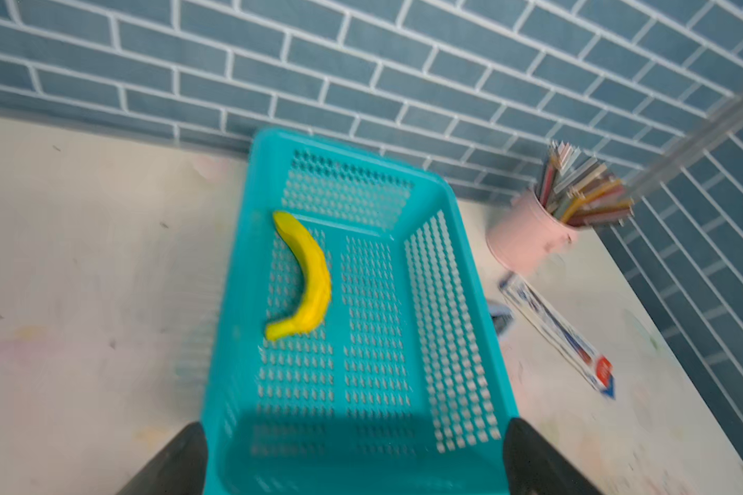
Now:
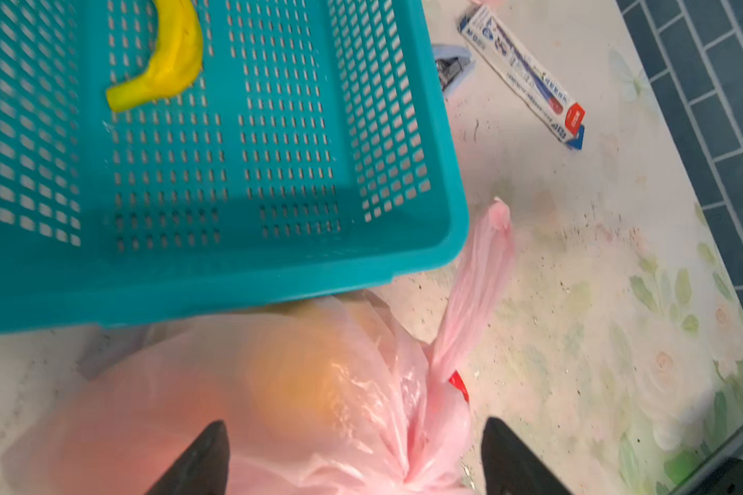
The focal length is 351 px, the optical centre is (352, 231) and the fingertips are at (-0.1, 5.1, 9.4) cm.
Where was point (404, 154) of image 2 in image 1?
[475, 402]
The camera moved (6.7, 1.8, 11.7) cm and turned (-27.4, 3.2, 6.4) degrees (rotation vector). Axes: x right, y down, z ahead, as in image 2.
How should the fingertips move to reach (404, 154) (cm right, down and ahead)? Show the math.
Match in image 1: (475, 402)
Lens distortion: small, but non-square pixels can throw off triangulation
Estimated depth: about 26.0 cm
Right of the camera: about 3.8 cm
Down from the camera: about -5.3 cm
Offset = (right, down, depth) - fingertips = (3.8, -5.3, 26.0) - (-0.1, 5.1, 9.4) = (3.9, -10.4, 16.6) cm
If I closed now, would that point be between the fingertips? no
